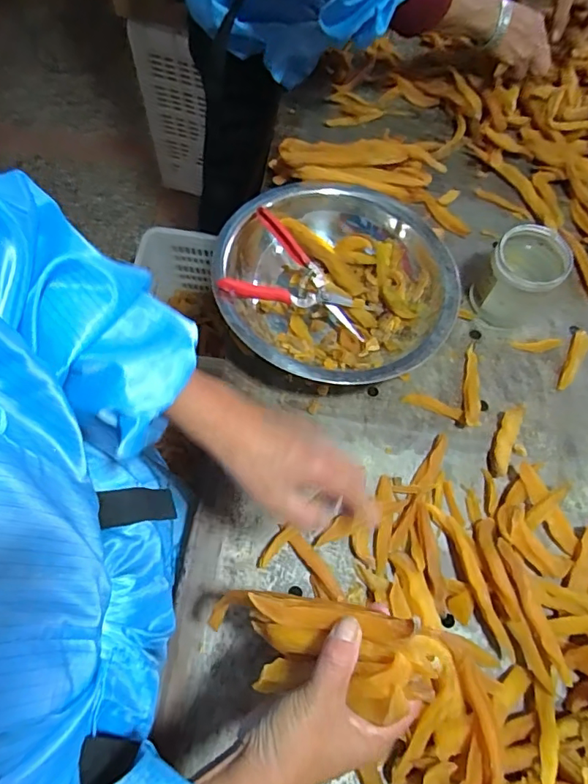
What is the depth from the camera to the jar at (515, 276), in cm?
61.2
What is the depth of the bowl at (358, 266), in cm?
60.2
